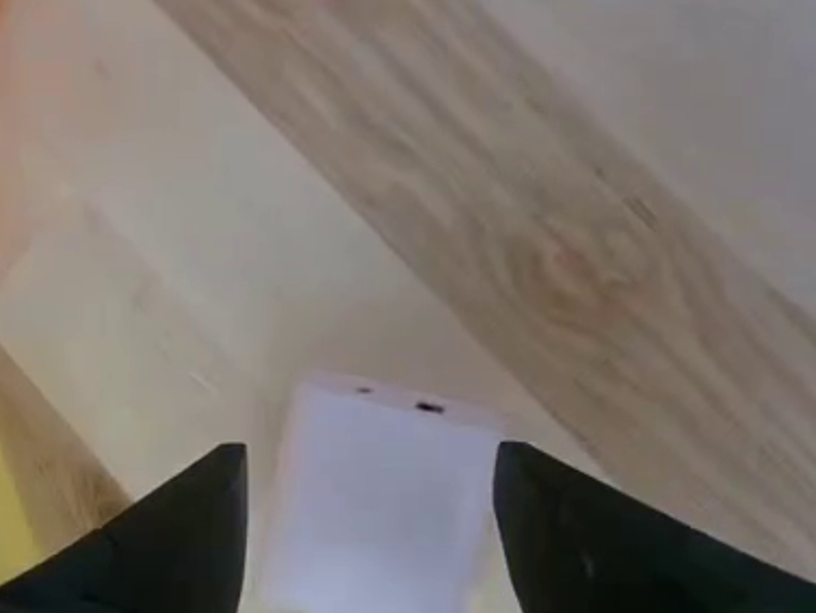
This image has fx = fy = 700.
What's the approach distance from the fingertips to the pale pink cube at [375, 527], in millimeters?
12
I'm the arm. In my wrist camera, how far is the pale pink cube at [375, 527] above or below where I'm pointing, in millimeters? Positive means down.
17
